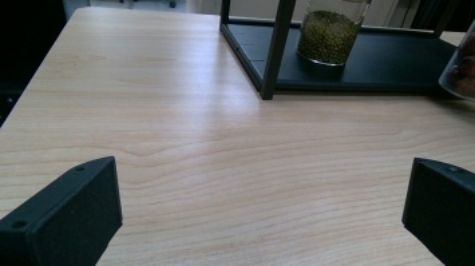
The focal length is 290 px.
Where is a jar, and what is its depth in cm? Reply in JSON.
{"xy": [337, 7], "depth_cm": 30.2}
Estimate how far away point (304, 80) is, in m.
0.286
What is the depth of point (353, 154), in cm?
22.2
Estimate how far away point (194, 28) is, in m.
0.409
